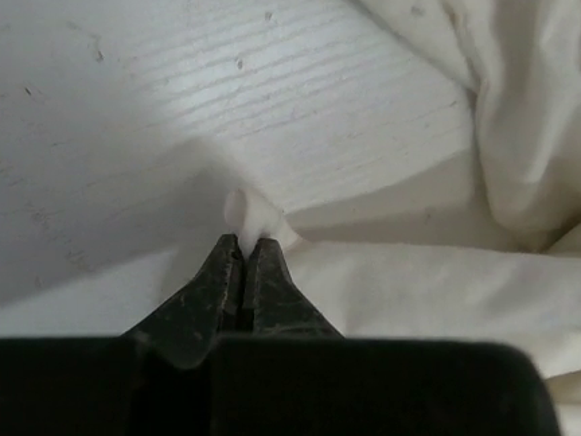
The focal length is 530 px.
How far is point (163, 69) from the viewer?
0.412 ft

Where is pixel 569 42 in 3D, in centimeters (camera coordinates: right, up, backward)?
(8.1, 5.1, -15.2)

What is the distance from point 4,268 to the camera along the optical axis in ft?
0.441

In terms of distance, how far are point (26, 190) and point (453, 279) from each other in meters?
0.133

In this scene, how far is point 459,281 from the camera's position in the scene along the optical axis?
0.180 meters

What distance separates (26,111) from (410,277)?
124mm

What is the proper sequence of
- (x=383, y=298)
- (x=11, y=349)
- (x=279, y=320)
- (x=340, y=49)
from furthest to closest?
(x=383, y=298) > (x=340, y=49) > (x=279, y=320) > (x=11, y=349)

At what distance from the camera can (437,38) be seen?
0.151 m

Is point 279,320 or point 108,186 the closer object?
point 279,320

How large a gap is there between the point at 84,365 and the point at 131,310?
5.15 inches

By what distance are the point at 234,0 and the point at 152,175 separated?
49 mm

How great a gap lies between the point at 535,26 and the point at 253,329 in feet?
0.398

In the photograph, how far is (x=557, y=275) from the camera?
183 millimetres

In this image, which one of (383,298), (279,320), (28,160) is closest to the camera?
(279,320)

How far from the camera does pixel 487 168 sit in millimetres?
188

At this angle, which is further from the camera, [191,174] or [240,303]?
[191,174]

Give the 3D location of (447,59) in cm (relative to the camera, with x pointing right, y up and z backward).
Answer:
(4.8, 4.8, -16.0)

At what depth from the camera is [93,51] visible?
0.117 meters

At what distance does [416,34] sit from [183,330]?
0.107 metres

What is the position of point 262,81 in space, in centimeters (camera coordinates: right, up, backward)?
(-0.7, 3.6, -13.9)

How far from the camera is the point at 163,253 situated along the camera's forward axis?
0.502ft

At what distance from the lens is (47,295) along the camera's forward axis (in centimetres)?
14.4

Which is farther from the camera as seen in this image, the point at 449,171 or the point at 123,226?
the point at 449,171
